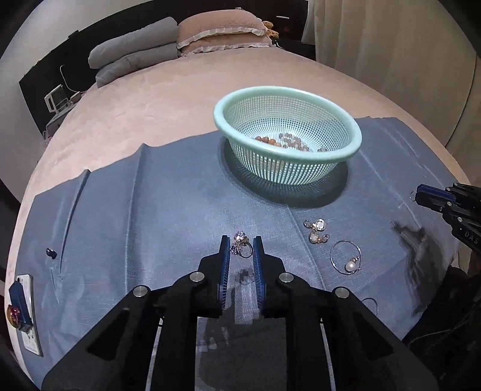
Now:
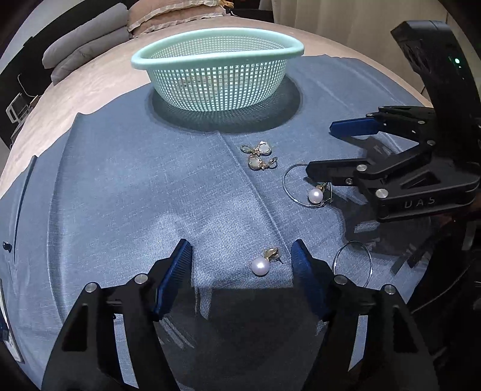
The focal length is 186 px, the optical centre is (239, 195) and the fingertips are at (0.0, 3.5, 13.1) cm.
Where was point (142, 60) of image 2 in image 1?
[226, 126]
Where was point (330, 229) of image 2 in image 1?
[356, 289]
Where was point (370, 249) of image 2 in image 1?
[380, 303]
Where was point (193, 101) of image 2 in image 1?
[268, 174]
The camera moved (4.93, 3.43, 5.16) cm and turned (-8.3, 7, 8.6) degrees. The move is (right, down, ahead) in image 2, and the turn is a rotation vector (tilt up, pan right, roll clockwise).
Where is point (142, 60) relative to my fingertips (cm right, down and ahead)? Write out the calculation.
Same point in image 1: (226, 126)
Lens distortion: too large to triangulate
Depth ≈ 12.1 cm
Right of the camera ≈ -9.1 cm
Down from the camera ≈ -12.6 cm
Offset = (right, down, depth) - fingertips = (-9.1, -12.6, 12.1) - (0.0, 3.5, 13.1) = (-9.1, -16.1, -1.0) cm
Is that point where the fingertips would close? no
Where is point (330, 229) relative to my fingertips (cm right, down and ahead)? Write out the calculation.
Same point in image 1: (356, 289)
Lens distortion: too large to triangulate
Depth ≈ 12.6 cm
Right of the camera ≈ 6.8 cm
Down from the camera ≈ 2.6 cm
Offset = (right, down, depth) - fingertips = (6.8, 2.6, 12.6) - (0.0, 3.5, 13.1) = (6.8, -0.9, -0.5) cm
Is that point where the fingertips would close? no
